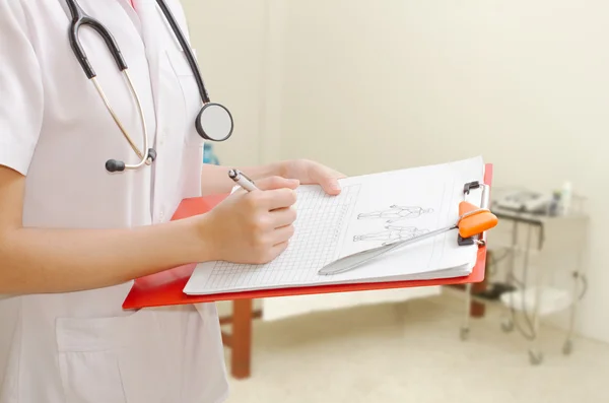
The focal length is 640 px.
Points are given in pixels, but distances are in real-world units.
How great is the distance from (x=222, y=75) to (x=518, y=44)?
1.37 m

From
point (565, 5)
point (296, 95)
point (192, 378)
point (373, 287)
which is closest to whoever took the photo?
point (373, 287)

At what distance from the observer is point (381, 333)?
266cm

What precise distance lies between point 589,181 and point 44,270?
2401 mm

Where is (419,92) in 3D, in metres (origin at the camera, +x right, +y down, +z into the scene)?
(0.53, -0.50, 2.95)

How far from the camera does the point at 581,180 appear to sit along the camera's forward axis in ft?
8.47

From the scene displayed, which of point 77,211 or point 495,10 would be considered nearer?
point 77,211

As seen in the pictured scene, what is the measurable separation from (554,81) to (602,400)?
1.23 meters

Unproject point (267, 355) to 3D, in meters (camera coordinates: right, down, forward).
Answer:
(-0.14, 0.59, 2.45)

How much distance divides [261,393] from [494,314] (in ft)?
3.90

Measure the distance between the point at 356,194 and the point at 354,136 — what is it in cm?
239

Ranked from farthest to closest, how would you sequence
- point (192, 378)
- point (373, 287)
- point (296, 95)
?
point (296, 95), point (192, 378), point (373, 287)

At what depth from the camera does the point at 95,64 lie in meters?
0.66

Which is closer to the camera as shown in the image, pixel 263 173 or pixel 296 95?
pixel 263 173

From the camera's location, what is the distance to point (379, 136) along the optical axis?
3119 mm

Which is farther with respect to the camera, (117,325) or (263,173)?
(263,173)

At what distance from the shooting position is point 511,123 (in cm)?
271

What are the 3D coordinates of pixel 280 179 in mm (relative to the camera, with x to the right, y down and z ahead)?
(-27, -25, 721)

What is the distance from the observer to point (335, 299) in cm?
252

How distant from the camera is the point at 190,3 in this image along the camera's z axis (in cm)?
294

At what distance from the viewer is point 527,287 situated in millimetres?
2758

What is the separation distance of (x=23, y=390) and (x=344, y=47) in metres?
2.71

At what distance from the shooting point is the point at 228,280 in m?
0.67
